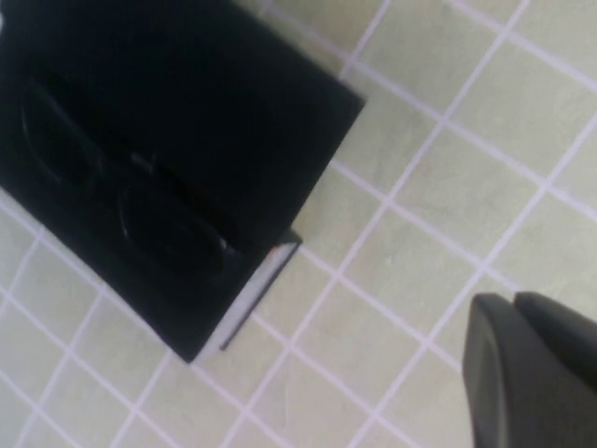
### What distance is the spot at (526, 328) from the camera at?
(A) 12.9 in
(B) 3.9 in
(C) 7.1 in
B

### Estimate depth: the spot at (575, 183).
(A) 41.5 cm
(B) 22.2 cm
B

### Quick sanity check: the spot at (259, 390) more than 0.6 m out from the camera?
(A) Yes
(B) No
B

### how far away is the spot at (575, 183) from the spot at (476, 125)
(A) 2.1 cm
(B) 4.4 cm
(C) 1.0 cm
B

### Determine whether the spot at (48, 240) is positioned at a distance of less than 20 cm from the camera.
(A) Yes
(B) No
B

